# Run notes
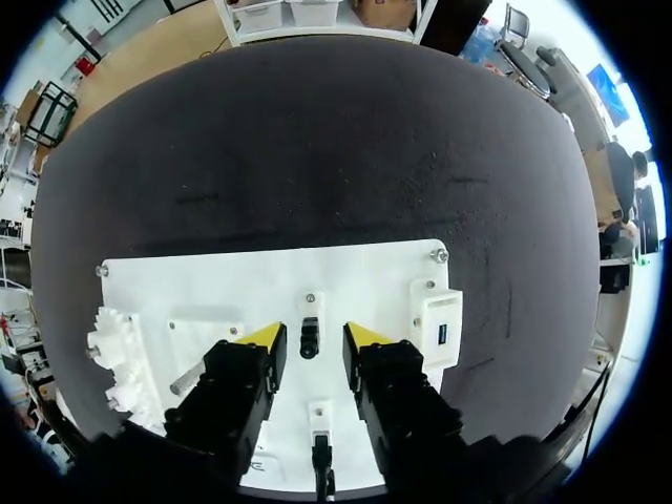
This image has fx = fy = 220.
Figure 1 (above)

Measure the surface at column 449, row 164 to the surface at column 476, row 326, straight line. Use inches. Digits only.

5.2

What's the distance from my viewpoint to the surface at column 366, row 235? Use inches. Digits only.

5.6

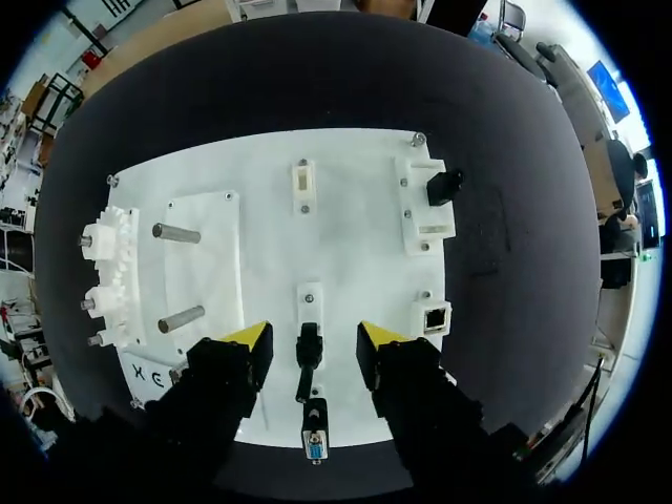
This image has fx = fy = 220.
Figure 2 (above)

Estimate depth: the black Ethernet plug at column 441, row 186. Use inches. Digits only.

4.0

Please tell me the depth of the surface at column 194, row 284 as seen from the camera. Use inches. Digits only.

5.2

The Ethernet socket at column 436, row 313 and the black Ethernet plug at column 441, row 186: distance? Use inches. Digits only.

3.0

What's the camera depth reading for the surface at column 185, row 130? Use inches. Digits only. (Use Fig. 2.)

6.0

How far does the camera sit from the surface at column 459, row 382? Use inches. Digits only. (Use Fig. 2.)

5.6

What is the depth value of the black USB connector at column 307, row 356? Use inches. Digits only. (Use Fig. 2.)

4.0

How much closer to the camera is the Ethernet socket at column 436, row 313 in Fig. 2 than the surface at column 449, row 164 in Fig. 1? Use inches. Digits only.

1.1

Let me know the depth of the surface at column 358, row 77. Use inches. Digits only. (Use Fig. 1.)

6.0

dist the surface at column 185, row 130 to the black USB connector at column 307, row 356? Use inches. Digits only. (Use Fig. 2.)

8.0

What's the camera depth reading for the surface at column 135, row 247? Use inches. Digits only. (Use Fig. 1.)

5.4

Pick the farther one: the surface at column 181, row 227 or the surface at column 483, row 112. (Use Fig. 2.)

surface at column 483, row 112

